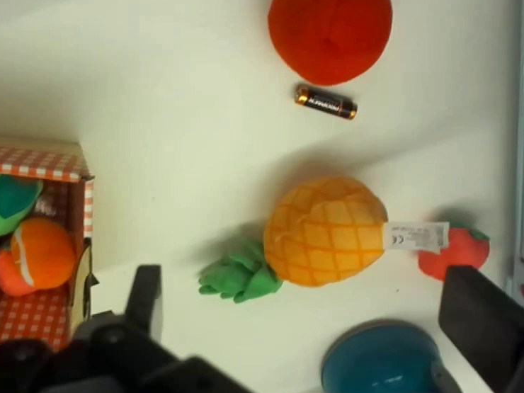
(1) Would the test x > width / 2 evaluate to true for the tag at [405, 235]? Return JSON.
Solution: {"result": "yes"}
(2) If a tool sweeps the tag at [405, 235] rightward in the camera image, does the tag at [405, 235] get closer to the pineapple? Return JSON.
Solution: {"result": "no"}
(3) If detections are sorted by top-left-origin y in descending order, which comes first, the round red toy or the pineapple? Return JSON.
Solution: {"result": "the pineapple"}
